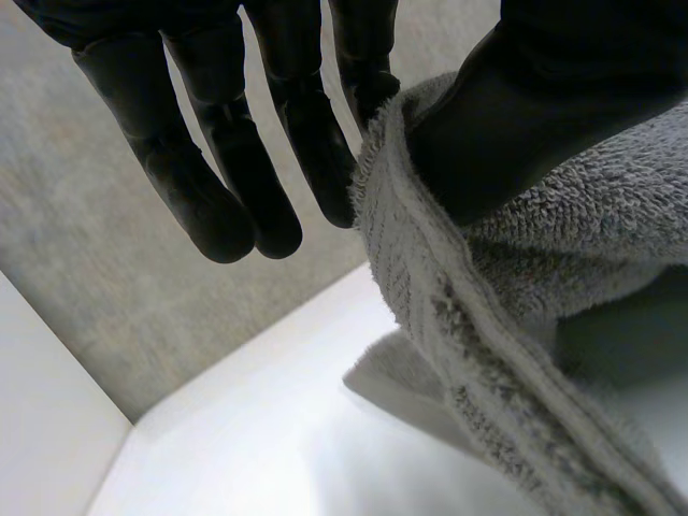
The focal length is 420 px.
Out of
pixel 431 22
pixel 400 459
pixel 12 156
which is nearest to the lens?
pixel 400 459

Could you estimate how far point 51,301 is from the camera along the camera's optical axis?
0.620m

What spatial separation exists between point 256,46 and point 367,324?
1.492ft

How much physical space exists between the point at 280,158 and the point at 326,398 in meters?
0.407

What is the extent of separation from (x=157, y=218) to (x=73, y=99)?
199mm

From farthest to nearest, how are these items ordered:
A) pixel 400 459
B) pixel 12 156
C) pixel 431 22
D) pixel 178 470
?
pixel 431 22 → pixel 12 156 → pixel 178 470 → pixel 400 459

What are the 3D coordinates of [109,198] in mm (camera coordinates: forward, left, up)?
(619, 348, 93)

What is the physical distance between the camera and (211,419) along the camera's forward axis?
19.73 inches

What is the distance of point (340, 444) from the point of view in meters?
0.319

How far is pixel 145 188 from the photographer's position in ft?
2.060

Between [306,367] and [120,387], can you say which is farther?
[120,387]

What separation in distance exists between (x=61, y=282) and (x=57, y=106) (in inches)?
9.89

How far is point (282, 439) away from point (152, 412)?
0.373 m

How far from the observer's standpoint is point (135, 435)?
1.966 ft

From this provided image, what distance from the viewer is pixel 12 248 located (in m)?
0.600

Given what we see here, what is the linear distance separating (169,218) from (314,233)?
0.224 meters

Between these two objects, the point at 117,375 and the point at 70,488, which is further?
the point at 117,375

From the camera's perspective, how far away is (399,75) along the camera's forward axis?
2.262 ft

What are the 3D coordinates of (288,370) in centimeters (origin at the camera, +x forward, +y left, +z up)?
(49.9, 6.7, -12.9)

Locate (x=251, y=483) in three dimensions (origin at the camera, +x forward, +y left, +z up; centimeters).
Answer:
(34.2, 7.7, -18.1)

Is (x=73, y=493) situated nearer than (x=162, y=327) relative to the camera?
Yes

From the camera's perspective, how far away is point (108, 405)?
62.8 centimetres

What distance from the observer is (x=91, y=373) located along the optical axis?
2.104ft
